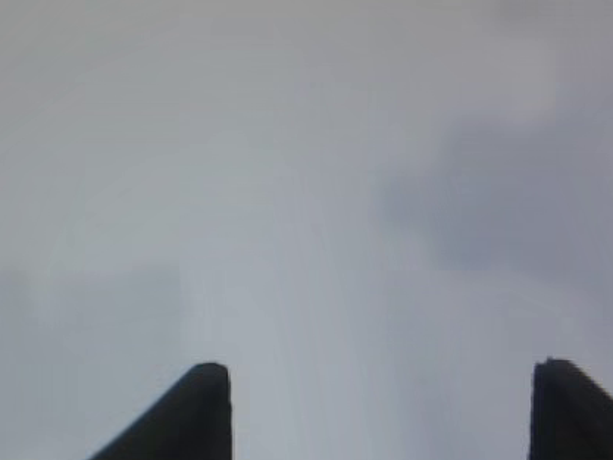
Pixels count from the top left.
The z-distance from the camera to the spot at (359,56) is 33.8 cm.
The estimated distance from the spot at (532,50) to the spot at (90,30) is 20.7 cm.
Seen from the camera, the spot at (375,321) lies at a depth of 31.1 cm.
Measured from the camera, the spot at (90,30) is 34.9 cm away.
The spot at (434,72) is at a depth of 33.3 cm.
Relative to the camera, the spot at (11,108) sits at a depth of 34.3 cm.
